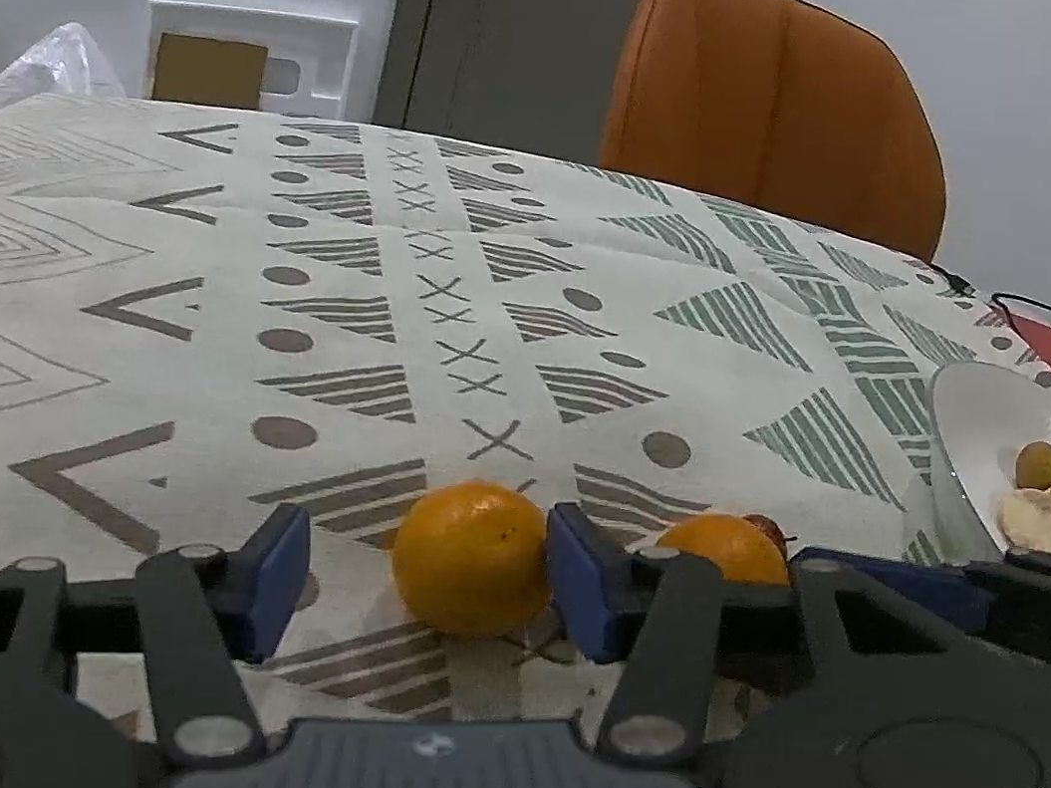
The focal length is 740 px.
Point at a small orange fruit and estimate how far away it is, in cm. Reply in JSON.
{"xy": [469, 548], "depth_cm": 16.3}
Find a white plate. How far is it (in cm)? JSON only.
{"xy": [989, 408], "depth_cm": 28.3}
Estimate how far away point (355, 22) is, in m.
1.512
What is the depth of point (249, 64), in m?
1.501
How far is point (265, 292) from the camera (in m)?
0.275
